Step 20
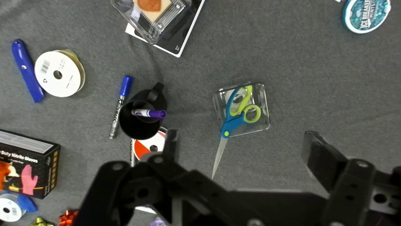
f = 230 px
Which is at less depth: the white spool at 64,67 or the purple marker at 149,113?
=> The purple marker.
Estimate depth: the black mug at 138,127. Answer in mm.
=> 467 mm.
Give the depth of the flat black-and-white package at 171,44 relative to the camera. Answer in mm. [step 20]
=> 469 mm.
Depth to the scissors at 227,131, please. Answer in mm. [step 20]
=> 458 mm.
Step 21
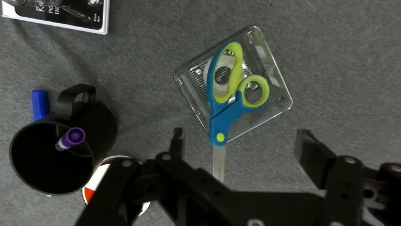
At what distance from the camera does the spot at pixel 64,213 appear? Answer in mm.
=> 366 mm.
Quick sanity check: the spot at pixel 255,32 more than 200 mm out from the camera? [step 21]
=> Yes.
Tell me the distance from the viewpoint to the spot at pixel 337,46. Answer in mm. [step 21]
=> 315 mm.
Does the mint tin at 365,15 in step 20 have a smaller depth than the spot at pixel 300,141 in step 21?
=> No.
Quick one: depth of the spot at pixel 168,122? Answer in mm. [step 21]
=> 330 mm.
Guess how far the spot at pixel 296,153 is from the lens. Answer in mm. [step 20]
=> 570 mm.
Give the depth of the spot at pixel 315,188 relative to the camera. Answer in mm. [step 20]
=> 606 mm.
